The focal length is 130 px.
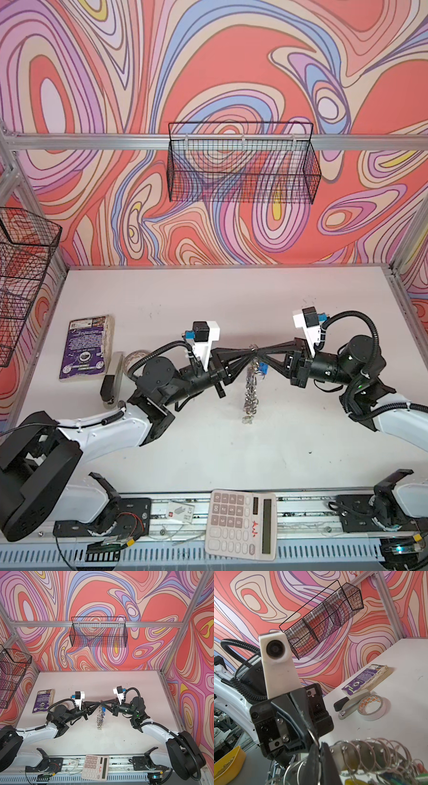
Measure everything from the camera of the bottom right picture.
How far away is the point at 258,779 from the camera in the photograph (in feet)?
1.683

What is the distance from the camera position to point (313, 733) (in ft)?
0.327

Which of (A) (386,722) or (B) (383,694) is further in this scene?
(B) (383,694)

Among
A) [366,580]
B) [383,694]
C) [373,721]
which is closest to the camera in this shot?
[373,721]

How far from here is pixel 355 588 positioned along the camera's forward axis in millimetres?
540

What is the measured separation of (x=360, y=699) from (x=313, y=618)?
1.385 feet

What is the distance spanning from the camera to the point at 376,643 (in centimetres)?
76.1

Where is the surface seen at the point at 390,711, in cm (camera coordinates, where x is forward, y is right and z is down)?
(40.9, 21.5, 9.8)

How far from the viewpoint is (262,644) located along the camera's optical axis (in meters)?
0.145

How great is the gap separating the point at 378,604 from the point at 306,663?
1.634 ft

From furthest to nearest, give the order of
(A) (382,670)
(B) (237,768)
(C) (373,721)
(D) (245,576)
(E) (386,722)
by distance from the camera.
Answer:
(B) (237,768) > (D) (245,576) > (A) (382,670) > (C) (373,721) > (E) (386,722)

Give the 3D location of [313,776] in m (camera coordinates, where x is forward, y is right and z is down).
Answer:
(0.064, -0.004, 0.045)

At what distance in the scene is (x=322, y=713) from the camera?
0.191 metres

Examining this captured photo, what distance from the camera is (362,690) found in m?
0.509

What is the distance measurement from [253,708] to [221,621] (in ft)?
2.189

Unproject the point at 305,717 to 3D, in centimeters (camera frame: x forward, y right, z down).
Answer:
(11.5, -1.4, 3.3)

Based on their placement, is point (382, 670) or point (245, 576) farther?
point (245, 576)

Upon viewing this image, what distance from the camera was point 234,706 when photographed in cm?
33.5

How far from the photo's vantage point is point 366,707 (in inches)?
18.53

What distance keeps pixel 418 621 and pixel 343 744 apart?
29.42 inches

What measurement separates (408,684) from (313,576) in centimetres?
61.0

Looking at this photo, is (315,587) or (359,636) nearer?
(315,587)

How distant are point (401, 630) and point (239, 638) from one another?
34.32 inches
